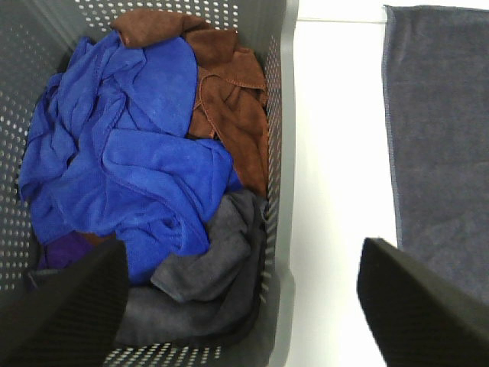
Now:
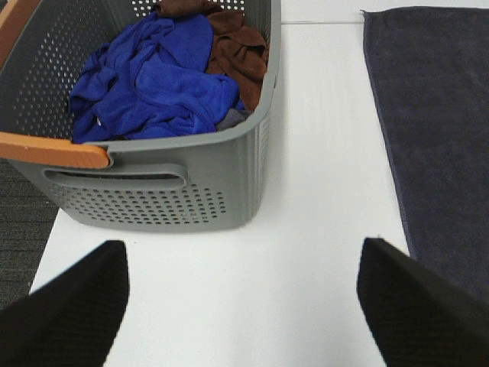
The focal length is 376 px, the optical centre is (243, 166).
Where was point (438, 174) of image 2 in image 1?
[449, 259]
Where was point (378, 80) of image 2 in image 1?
[395, 122]
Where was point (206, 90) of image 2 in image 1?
[193, 168]
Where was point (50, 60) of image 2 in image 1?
out of view
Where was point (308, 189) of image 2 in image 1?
[309, 277]
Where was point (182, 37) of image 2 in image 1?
[158, 81]
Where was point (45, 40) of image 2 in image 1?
out of view
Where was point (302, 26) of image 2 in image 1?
[308, 27]
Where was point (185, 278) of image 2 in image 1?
out of view
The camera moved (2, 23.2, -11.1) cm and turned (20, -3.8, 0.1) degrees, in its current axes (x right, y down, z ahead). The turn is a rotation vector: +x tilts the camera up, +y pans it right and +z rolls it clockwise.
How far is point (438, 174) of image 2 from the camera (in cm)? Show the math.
Match in image 1: (449, 259)
Lens distortion: small
Corrected for the turn = (449, 259) rotated by (-20, 3.8, -0.1) degrees = (523, 427)
Disparity in y = 427 - 174 = 253 px
Pixels from centre = 427 - 166 = 261 px
Depth = (focal length * move down - pixels from centre * move ahead) / disparity = (376 * 23.2 - 261 * (-11.1)) / 253 = (8723.2 - (-2897.1)) / 253 = 11620.3 / 253 = 45.9 cm
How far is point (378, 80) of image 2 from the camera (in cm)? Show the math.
Match in image 1: (395, 122)
Lens distortion: small
Corrected for the turn = (395, 122) rotated by (-20, 3.8, -0.1) degrees = (429, 255)
Disparity in y = 255 - 80 = 175 px
Pixels from centre = 255 - 166 = 89 px
Depth = (focal length * move down - pixels from centre * move ahead) / disparity = (376 * 23.2 - 89 * (-11.1)) / 175 = (8723.2 - (-987.9)) / 175 = 9711.1 / 175 = 55.5 cm
